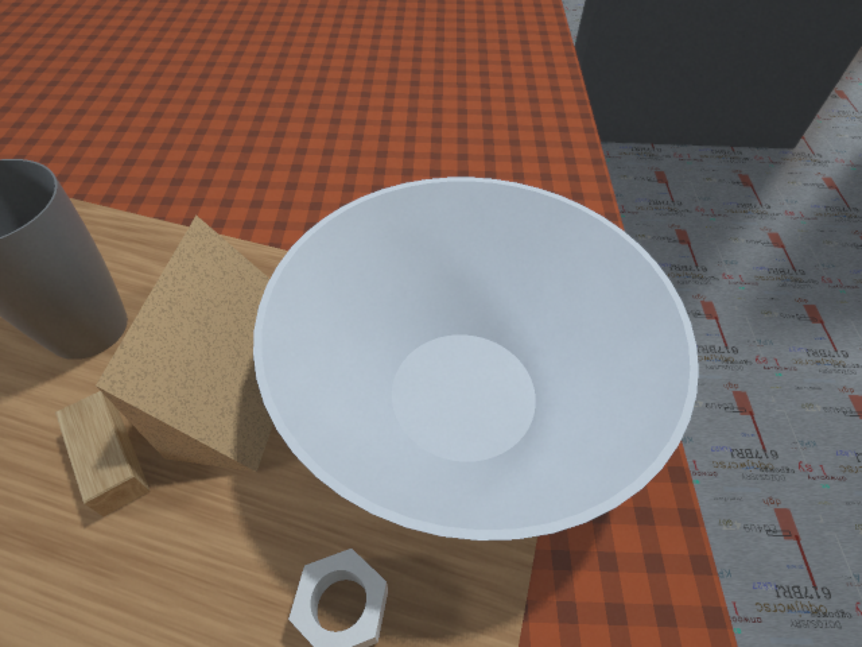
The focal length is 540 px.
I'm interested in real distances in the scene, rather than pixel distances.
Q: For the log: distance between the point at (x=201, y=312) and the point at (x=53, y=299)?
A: about 0.079m
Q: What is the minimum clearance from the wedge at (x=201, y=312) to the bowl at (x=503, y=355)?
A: about 0.045m
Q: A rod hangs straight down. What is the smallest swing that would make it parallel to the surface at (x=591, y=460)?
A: about 37 degrees
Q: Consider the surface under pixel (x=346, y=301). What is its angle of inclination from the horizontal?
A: about 53 degrees
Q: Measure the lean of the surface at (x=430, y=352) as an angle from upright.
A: about 90 degrees
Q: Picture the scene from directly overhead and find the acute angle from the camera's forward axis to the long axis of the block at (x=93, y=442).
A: about 37 degrees
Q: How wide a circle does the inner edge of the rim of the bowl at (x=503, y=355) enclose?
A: about 0.204m
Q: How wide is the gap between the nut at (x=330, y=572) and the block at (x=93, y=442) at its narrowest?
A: about 0.100m
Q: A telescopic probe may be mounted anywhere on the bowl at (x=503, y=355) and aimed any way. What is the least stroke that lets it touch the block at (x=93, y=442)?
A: about 0.094m
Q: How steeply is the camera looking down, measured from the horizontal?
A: about 53 degrees
